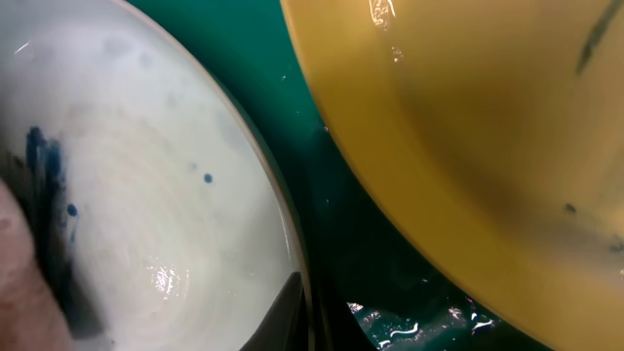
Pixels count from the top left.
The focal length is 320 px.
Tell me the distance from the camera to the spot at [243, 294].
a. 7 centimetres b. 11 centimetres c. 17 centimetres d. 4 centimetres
b.
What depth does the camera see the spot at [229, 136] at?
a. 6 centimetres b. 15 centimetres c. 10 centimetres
c.
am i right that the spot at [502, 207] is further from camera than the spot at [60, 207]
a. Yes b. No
b.
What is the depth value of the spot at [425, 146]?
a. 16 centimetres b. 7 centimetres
b.
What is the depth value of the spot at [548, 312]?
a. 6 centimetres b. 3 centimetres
a.
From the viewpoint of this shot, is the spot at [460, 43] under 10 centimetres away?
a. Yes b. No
a.
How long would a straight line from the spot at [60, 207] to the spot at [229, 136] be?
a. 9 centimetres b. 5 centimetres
a.
